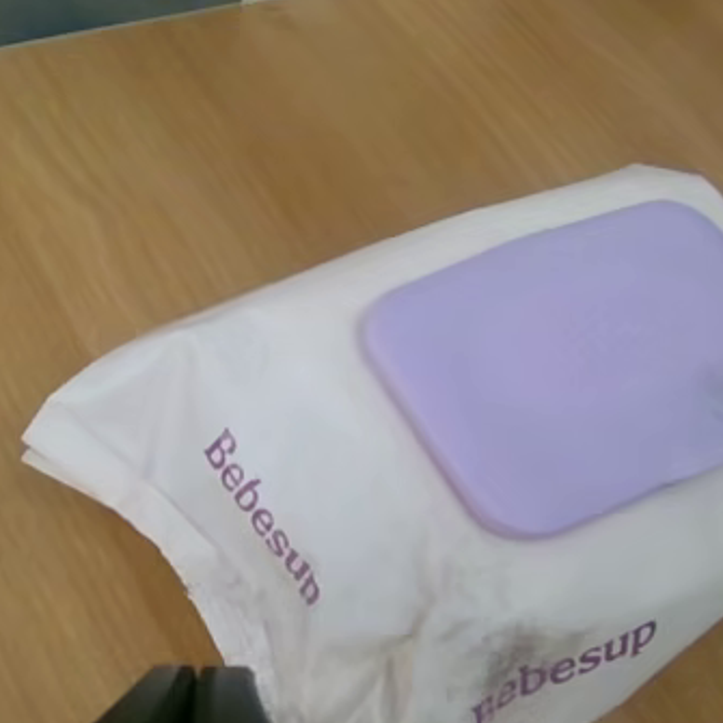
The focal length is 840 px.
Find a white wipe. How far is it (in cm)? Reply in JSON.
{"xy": [426, 650], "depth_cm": 16.4}
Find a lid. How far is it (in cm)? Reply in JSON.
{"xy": [592, 361], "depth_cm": 18.9}
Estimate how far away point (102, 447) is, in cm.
19.9
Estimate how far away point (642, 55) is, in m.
0.38
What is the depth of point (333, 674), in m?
0.17
